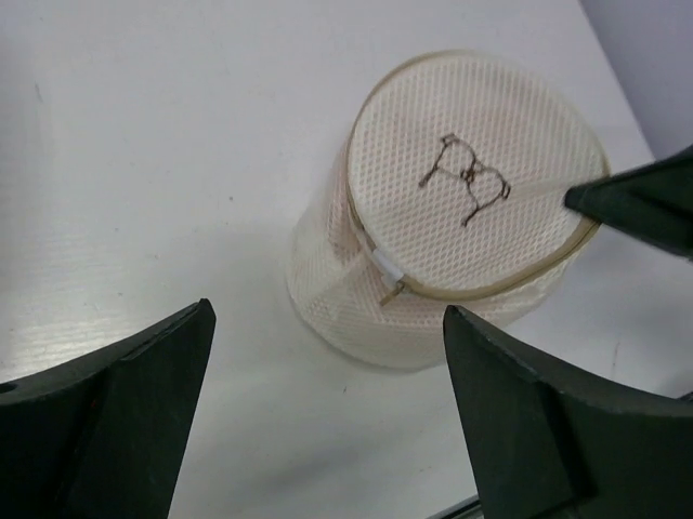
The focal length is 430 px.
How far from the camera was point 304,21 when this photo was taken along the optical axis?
0.44m

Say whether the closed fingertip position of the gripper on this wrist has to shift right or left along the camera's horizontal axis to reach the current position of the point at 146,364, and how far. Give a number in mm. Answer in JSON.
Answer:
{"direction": "left", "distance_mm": 41}

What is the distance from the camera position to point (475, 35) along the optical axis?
539mm

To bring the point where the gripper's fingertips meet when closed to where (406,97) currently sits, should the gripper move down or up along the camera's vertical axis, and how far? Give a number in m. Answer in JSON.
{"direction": "up", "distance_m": 0.124}

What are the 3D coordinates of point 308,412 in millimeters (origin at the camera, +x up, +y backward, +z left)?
(-113, -318, 28)

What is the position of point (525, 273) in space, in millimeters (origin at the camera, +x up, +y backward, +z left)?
(-7, -268, -115)

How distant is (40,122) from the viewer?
31.2cm

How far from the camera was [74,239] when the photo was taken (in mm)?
296

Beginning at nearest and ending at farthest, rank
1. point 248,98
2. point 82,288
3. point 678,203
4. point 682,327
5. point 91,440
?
1. point 91,440
2. point 678,203
3. point 82,288
4. point 248,98
5. point 682,327

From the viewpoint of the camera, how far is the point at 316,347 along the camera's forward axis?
336 millimetres

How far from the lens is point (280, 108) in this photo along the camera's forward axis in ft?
1.29

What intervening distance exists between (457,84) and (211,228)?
20.8cm

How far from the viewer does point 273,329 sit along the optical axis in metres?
0.33

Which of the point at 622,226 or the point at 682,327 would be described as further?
the point at 682,327

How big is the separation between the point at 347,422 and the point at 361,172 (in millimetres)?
190

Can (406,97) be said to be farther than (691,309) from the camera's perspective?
No

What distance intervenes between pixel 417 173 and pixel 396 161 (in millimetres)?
15

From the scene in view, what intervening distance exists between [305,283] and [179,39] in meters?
0.25

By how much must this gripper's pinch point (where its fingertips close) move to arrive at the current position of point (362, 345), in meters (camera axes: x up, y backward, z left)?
(-0.046, -0.176, -0.019)

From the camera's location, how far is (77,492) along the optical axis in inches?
2.97

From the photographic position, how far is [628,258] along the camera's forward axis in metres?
0.51

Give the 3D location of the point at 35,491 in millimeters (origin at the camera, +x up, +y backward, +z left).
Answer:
(-37, -67, 49)

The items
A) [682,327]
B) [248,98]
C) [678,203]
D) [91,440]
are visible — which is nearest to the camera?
[91,440]

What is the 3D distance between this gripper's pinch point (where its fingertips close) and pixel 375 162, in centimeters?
14.4

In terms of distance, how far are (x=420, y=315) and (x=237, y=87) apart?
0.26 metres

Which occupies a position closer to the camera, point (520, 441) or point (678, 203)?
point (520, 441)

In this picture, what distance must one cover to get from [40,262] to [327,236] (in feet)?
0.64
